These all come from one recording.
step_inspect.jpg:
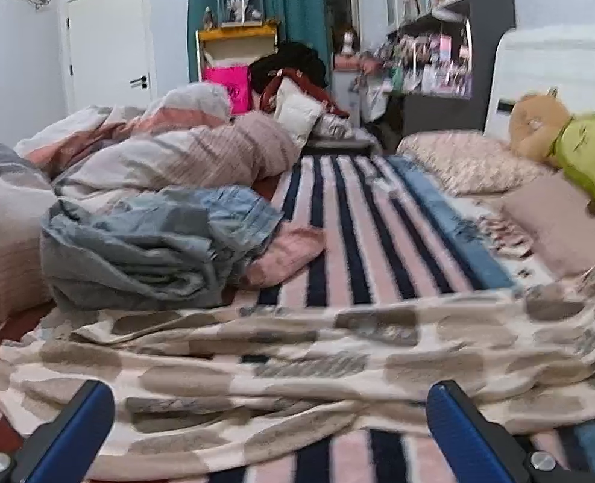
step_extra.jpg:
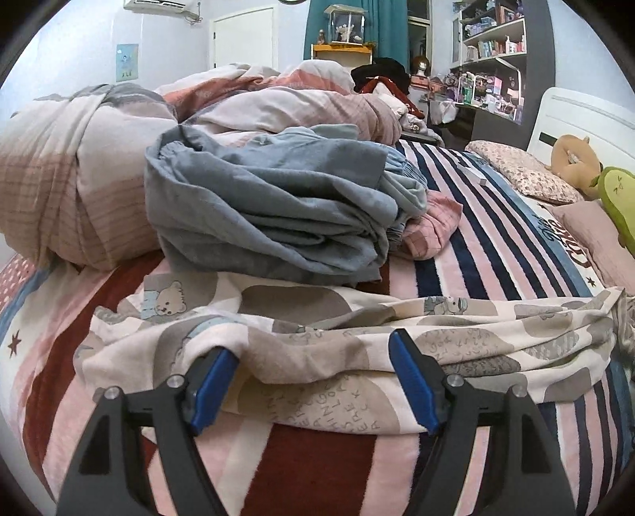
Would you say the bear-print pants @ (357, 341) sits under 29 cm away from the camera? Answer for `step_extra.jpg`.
yes

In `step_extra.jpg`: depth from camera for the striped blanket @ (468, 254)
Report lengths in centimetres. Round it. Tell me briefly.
Along the camera's viewing axis, the striped blanket @ (468, 254) is 32 cm out.

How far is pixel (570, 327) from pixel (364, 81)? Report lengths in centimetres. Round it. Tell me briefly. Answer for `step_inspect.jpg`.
As the crow flies, pixel (570, 327) to pixel (364, 81) is 268 cm.

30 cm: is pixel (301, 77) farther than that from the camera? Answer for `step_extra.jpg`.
yes

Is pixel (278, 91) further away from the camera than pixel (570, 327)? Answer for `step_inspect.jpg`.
yes

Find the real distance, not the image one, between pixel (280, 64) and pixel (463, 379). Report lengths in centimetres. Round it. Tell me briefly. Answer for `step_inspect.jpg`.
The distance of pixel (280, 64) from pixel (463, 379) is about 216 cm.

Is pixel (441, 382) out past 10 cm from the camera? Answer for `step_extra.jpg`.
no

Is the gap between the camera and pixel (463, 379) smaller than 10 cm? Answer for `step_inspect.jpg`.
no

